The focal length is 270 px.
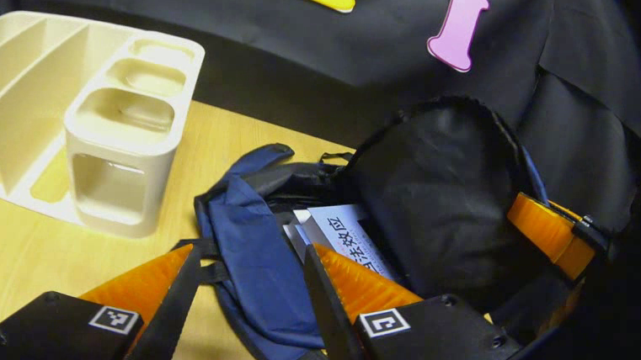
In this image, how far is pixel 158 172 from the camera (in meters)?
0.19

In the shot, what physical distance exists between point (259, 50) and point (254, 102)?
0.471 feet

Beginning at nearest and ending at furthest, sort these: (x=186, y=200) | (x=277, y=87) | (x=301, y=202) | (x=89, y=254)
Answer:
(x=89, y=254), (x=186, y=200), (x=301, y=202), (x=277, y=87)

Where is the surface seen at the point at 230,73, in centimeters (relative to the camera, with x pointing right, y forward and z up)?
(-19.4, 52.0, 26.7)

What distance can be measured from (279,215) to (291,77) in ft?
1.26

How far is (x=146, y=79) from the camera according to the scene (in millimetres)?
236

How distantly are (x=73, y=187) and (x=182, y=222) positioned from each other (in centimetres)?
13.9

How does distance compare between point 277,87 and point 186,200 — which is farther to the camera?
point 277,87

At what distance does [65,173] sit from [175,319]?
0.30 m

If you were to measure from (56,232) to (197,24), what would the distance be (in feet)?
1.68

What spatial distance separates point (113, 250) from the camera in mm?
202

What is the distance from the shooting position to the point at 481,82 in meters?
0.58

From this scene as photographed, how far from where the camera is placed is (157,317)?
6.8 cm

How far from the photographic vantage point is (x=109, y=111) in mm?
191

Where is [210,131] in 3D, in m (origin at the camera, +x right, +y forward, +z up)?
(-0.211, 0.476, 0.105)

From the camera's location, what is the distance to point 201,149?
416mm

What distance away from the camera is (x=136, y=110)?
0.673 ft

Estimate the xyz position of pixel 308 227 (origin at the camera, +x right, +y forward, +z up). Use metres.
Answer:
(-0.012, 0.316, -0.065)

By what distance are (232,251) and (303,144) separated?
416mm

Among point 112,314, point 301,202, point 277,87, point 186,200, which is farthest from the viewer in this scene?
point 277,87

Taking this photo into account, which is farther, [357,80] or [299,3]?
[357,80]

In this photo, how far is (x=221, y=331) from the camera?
0.21 metres

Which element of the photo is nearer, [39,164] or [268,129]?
[39,164]
